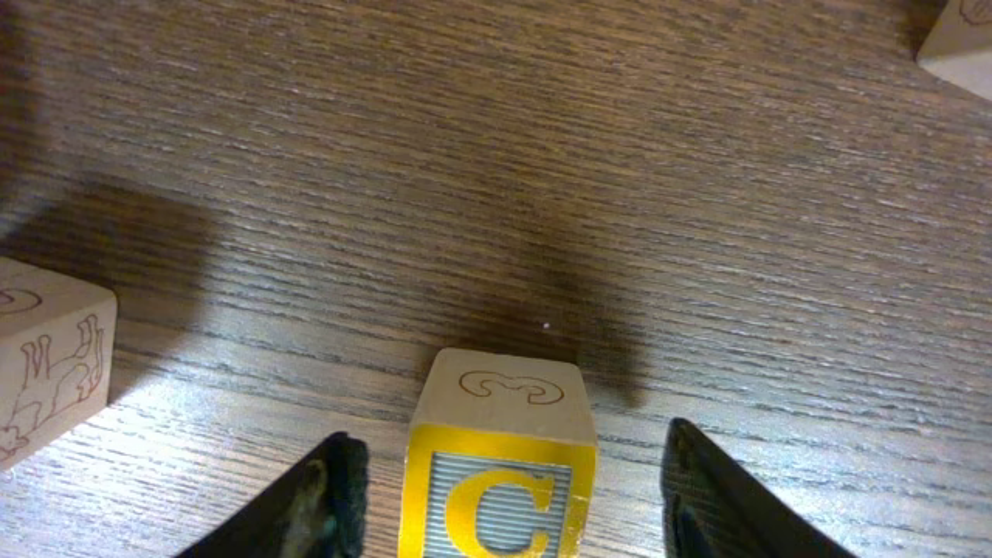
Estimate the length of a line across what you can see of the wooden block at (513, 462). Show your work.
Actual size ≈ 2.9 cm
Edge pixels: (407, 450), (594, 472)
Size in pixels = √((594 - 407)² + (472 - 450)²) = 188 px
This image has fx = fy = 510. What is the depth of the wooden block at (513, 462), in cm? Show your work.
Distance from the camera = focal length × actual size / size in pixels = 510 × 2.9 / 188 = 7.9 cm
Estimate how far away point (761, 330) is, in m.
0.102
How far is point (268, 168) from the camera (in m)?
0.099
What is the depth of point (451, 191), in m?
0.099
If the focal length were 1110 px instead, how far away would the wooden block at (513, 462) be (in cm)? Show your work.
Distance from the camera = focal length × actual size / size in pixels = 1110 × 2.9 / 188 = 17.1 cm
